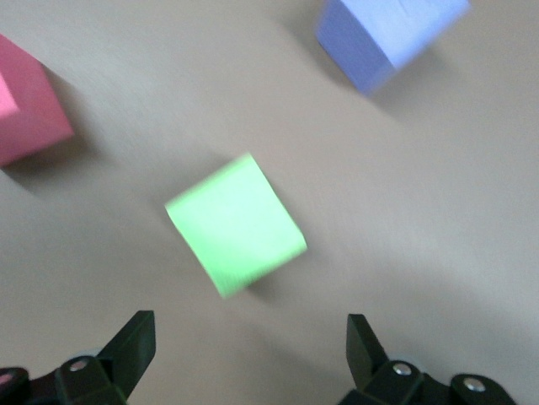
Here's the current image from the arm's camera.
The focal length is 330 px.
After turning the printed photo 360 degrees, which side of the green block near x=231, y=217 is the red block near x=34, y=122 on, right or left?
Left
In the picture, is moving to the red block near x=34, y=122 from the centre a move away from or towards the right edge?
Away from
